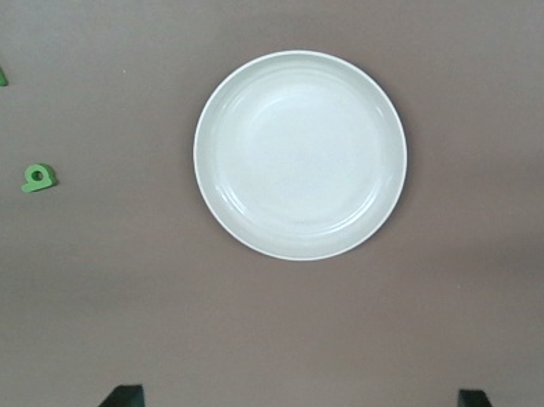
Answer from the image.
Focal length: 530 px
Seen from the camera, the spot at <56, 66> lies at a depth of 52.8 centimeters.
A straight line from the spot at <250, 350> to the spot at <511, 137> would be 35.0 centimeters long.
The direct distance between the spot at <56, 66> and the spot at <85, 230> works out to 16.3 centimeters.
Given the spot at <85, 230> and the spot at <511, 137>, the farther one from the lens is the spot at <85, 230>.
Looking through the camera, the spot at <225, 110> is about 50.6 centimeters away.
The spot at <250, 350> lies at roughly 58.1 centimeters from the camera.
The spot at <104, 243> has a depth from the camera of 57.0 centimeters.
